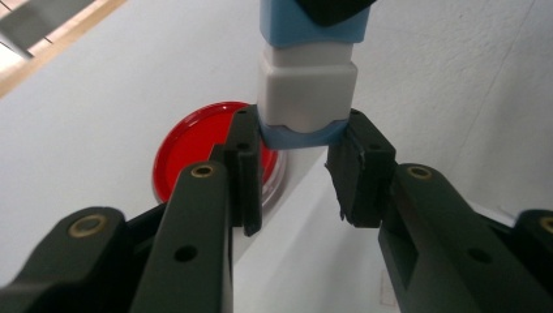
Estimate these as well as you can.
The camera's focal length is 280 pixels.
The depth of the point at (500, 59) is 16.4 cm.
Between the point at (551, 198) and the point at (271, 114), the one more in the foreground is the point at (271, 114).
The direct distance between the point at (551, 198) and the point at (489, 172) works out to 2.3 cm.
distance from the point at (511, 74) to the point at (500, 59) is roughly 1.4 cm
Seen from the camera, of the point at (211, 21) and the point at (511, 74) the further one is the point at (211, 21).
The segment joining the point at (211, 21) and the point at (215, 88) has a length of 9.4 cm.
